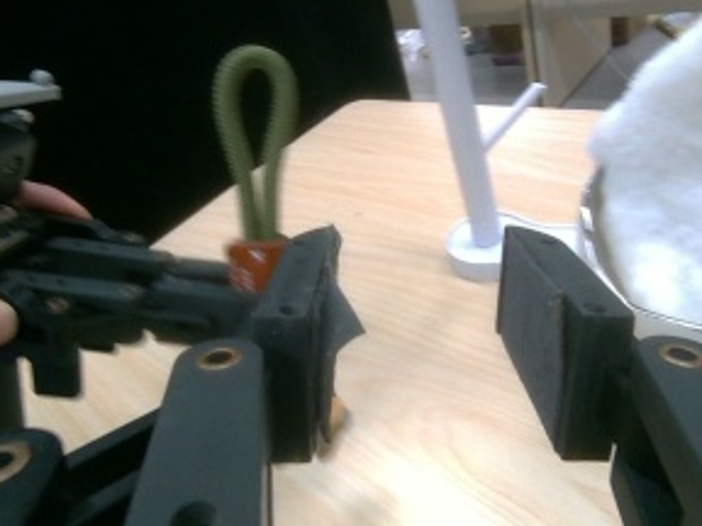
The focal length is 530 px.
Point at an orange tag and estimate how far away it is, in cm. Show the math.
Pixel: (252, 254)
Edge pixels: (257, 242), (257, 291)
Span in pixels = 291 − 242 = 49 px
Physical span ≈ 1.8 cm
Depth = focal length × physical span / span in pixels = 530 × 1.8 / 49 = 19.5 cm
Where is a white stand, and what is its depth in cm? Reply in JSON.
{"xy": [474, 239], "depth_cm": 36.1}
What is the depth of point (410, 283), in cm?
37.2
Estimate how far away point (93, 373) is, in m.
0.39
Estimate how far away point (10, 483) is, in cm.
5.4
